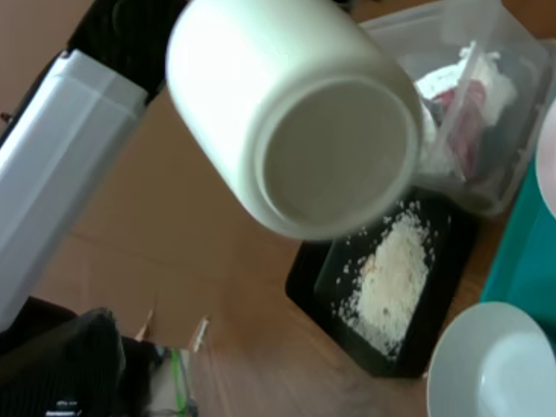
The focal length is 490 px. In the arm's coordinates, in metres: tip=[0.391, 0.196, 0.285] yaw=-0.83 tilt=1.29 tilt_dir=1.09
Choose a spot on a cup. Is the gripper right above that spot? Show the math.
Cup: pixel (290, 97)
Spot straight below the gripper: right of the picture
Error right in the picture ≈ 0.000 m
Error up in the picture ≈ 0.052 m
Picture right, in the arm's axes = (cos(yaw), sin(yaw)) = (cos(-0.83), sin(-0.83)) = (0.675, -0.738)
Picture up, in the arm's axes = (-sin(yaw), cos(yaw)) = (0.738, 0.675)
Move = error right * picture right + error up * picture up = 0.000 * (0.675, -0.738) + 0.052 * (0.738, 0.675) = (0.038, 0.035) m
Target = tip + move = (0.391, 0.196) + (0.038, 0.035) = (0.429, 0.231) m
Length of the move = sqrt(0.038^2 + 0.035^2) = 0.052 m
Lined up (within 0.02 m)? 0.052 >= 0.02, so no
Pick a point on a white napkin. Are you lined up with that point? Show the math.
White napkin: pixel (476, 70)
Spot straight below the gripper: right of the picture
Error right in the picture ≈ -0.074 m
Error up in the picture ≈ 0.295 m
Picture right, in the arm's axes = (cos(yaw), sin(yaw)) = (cos(-0.83), sin(-0.83)) = (0.675, -0.738)
Picture up, in the arm's axes = (-sin(yaw), cos(yaw)) = (0.738, 0.675)
Move = error right * picture right + error up * picture up = -0.074 * (0.675, -0.738) + 0.295 * (0.738, 0.675) = (0.168, 0.254) m
Target = tip + move = (0.391, 0.196) + (0.168, 0.254) = (0.559, 0.450) m
Length of the move = sqrt(0.168^2 + 0.254^2) = 0.305 m
Lined up (within 0.02 m)? 0.305 >= 0.02, so no
